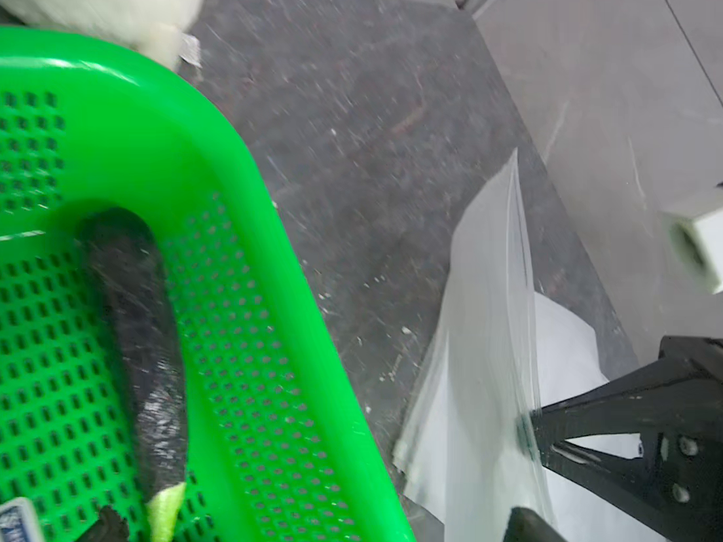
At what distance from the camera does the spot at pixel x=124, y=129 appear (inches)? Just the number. 7.8
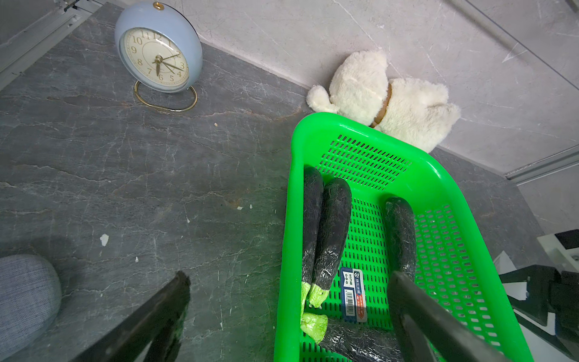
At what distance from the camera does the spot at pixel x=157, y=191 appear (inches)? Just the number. 8.9
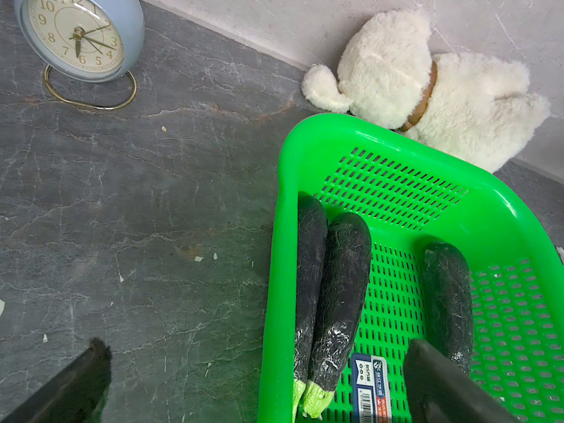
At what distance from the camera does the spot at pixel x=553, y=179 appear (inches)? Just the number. 24.2
